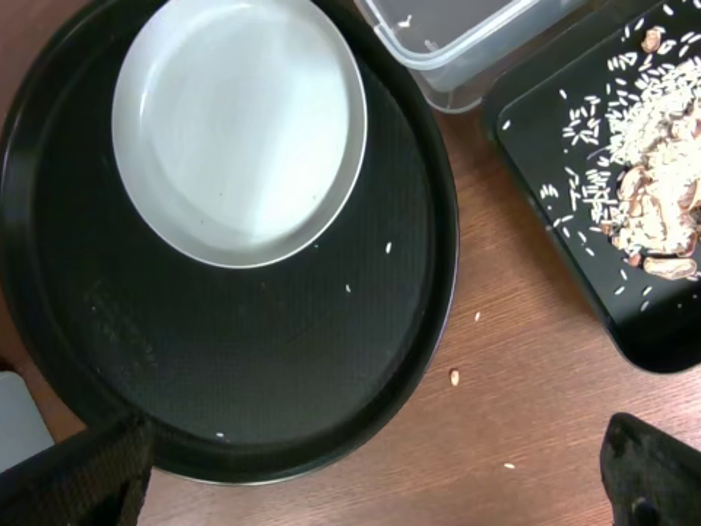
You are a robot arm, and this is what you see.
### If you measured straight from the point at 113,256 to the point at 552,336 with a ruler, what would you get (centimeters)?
32.9 centimeters

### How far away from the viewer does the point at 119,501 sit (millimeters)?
86 millimeters

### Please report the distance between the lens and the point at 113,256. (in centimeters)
37.9 centimeters

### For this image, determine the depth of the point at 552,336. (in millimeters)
295 millimeters

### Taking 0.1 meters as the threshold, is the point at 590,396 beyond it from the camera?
yes

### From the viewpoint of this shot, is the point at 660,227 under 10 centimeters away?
no

